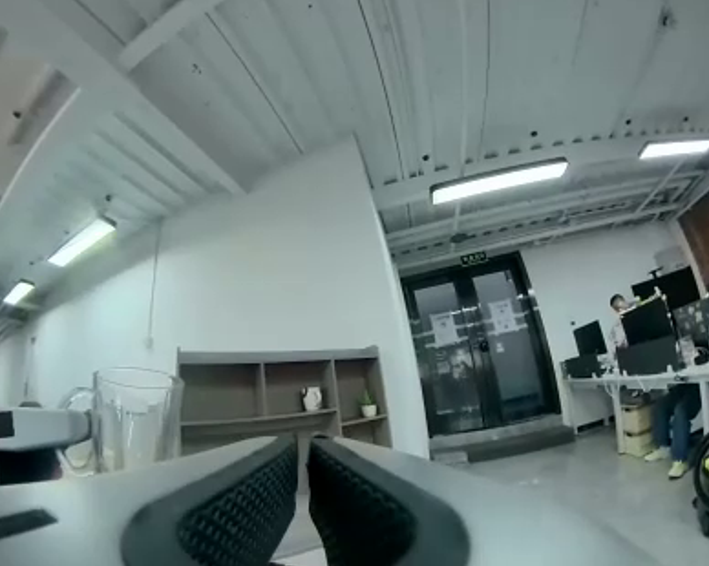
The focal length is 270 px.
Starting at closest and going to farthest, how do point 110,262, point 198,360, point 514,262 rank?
point 198,360
point 110,262
point 514,262

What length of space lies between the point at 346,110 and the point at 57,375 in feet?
14.230

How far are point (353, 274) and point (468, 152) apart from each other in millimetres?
1692

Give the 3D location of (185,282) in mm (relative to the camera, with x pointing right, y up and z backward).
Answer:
(-1346, 16, -1952)

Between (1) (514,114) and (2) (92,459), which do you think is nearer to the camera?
(2) (92,459)

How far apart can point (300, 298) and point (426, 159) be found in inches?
66.65

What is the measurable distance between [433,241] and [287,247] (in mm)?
2625

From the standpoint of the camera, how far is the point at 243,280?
5.889ft

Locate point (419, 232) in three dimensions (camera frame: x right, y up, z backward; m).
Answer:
(0.756, 0.580, -3.198)

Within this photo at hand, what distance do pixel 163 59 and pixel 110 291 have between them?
2358 mm

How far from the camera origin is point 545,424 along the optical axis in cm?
311.9

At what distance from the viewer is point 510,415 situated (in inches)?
132.17

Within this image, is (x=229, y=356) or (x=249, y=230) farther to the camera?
(x=249, y=230)

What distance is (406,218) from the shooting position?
3.179 metres

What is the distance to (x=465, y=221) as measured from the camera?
3.100 m

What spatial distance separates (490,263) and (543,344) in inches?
54.32

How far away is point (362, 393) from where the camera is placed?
51.39 inches

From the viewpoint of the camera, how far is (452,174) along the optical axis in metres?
2.475

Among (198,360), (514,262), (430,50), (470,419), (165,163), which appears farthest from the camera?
(514,262)

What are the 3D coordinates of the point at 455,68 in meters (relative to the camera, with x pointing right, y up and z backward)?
(0.716, 1.418, -1.578)

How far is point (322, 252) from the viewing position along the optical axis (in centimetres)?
170.4

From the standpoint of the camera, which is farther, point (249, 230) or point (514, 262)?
point (514, 262)

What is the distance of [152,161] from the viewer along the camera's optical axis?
5.632 ft
